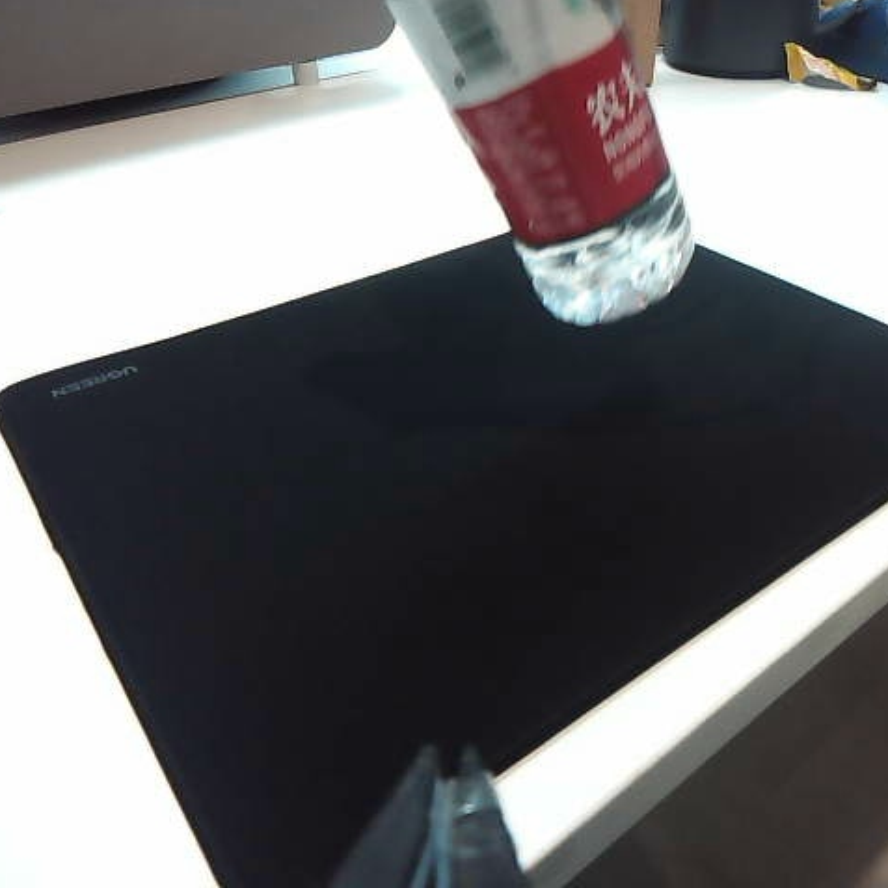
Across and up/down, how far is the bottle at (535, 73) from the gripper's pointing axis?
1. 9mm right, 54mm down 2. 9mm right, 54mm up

2. 9mm right, 54mm up

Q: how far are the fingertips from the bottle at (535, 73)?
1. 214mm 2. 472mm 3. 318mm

1. 214mm

